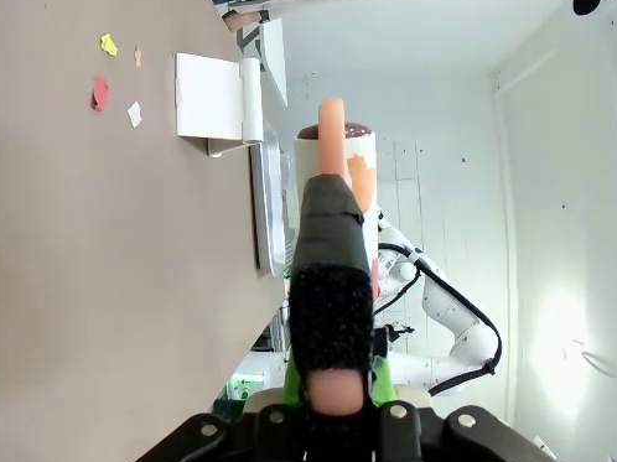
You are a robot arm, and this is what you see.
The real-world distance between the surface at 150,31 and the surface at 599,161 is approximately 2.87 metres.
The real-world distance between the surface at 293,94 and the surface at 86,248 is approximately 4.19 metres.
The real-world distance between the surface at 275,349 and the surface at 89,461 is approximately 2.13 metres.
